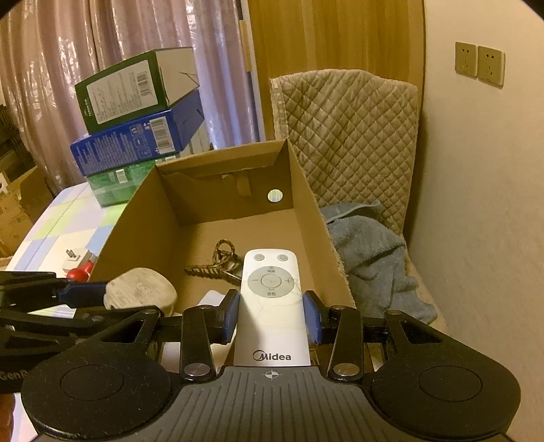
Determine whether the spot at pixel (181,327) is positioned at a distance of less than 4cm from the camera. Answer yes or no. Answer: no
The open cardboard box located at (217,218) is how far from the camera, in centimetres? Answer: 43.5cm
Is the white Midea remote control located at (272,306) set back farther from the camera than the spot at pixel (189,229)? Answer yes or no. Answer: no
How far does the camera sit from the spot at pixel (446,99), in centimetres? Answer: 50.3cm
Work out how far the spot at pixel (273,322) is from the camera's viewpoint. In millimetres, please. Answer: 131mm
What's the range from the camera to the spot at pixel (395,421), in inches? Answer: 1.4in
